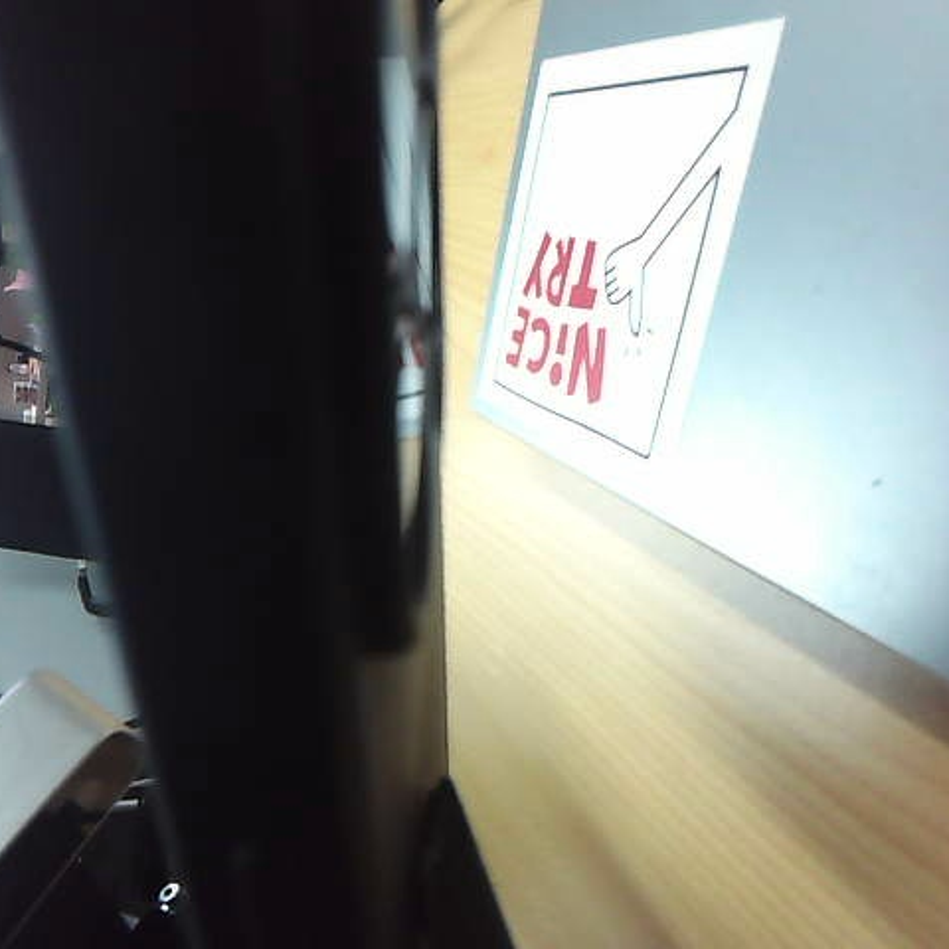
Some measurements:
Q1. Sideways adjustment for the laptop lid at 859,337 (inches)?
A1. 2.7 inches right

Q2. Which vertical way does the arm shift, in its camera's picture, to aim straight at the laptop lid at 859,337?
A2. up

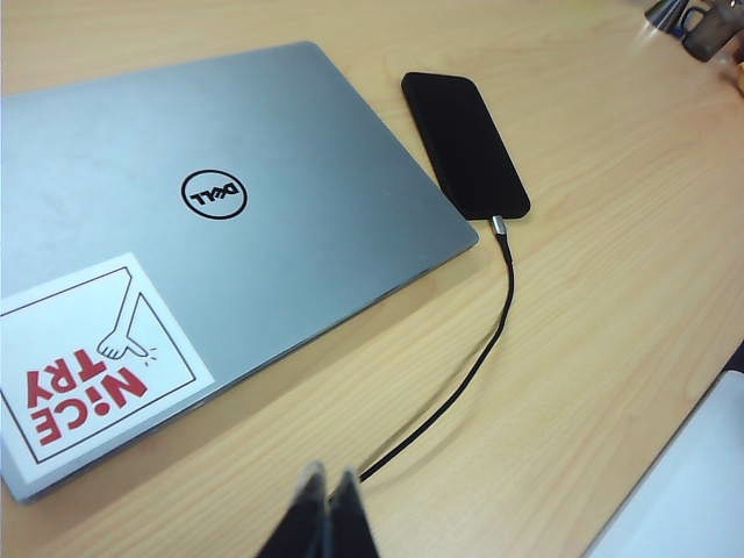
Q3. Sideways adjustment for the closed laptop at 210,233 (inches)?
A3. 3.8 inches left

